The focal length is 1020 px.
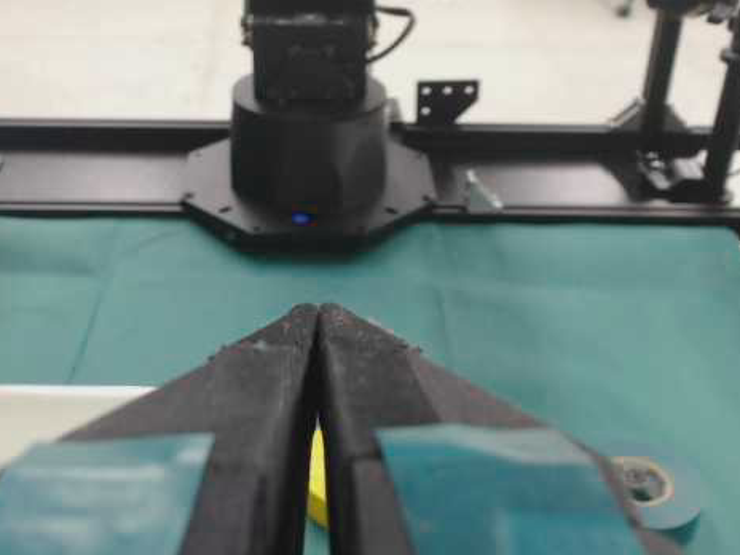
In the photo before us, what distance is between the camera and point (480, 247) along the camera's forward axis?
823 millimetres

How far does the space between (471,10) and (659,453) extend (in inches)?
154.49

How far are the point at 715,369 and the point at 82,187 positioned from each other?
1.752 ft

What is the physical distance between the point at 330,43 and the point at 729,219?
37.7cm

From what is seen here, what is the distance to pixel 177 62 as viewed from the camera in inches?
128.22

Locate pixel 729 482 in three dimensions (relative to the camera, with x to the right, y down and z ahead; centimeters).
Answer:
(3.3, 1.9, 9.5)

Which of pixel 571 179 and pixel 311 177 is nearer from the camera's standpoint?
pixel 311 177

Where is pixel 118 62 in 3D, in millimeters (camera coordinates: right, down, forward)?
(-808, -692, 3235)

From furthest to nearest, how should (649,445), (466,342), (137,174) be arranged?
(137,174) → (466,342) → (649,445)

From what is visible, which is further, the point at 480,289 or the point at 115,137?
the point at 115,137

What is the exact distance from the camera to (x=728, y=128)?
35.68 inches

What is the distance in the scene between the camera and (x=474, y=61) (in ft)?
10.980

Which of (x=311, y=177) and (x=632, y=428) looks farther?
(x=311, y=177)

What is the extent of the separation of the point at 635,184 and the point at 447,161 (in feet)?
0.566

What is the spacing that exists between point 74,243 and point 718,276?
0.503 meters

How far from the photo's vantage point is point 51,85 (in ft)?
9.933

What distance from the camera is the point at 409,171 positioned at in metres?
0.894

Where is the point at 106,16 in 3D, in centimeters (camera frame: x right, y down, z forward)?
(-96.4, -95.5, 367.2)

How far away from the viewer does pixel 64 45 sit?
132.56 inches

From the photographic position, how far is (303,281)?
0.762 m

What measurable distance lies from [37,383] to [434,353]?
56.8 centimetres

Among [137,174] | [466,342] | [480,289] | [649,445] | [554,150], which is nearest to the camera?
[649,445]

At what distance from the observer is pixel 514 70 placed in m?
3.276
